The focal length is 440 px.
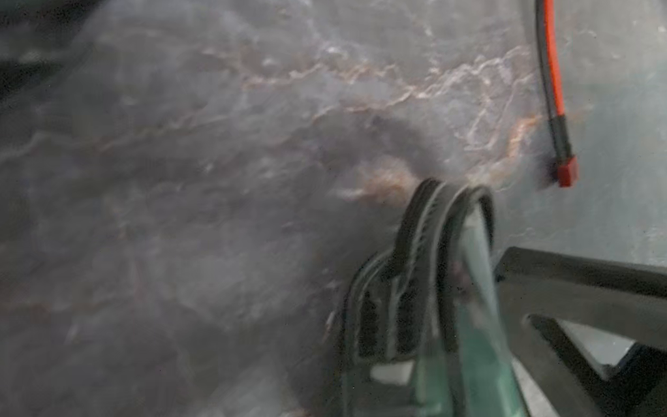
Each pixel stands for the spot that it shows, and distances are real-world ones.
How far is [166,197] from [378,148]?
66mm

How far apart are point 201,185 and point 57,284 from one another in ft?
0.113

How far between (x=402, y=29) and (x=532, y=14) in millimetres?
88

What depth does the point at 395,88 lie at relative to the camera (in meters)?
0.146

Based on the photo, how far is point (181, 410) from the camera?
99mm

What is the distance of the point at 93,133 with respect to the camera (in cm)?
9.5

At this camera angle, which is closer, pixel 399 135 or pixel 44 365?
pixel 44 365

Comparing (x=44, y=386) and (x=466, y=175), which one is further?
(x=466, y=175)

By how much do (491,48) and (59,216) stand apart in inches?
6.30

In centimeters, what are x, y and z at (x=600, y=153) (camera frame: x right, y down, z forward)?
(15.3, -2.9, 24.2)

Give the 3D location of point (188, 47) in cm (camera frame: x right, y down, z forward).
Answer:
(-3.2, -3.3, 10.7)

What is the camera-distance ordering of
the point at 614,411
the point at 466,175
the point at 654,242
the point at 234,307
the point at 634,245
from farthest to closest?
the point at 654,242 > the point at 634,245 > the point at 466,175 > the point at 614,411 > the point at 234,307

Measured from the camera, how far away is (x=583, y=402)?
0.129 meters

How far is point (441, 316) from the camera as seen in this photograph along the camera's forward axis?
10.0 centimetres

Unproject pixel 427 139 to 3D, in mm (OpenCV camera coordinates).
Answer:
(33, -22, 154)

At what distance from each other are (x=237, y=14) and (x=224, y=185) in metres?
0.039

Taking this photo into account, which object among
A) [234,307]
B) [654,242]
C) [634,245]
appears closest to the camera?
[234,307]

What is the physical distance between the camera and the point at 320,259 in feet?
0.407

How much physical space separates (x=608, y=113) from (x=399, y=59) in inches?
6.78

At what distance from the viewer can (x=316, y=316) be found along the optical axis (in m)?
0.122

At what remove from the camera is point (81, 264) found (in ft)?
0.298

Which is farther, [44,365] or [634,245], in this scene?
[634,245]

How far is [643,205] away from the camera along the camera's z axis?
11.09 inches
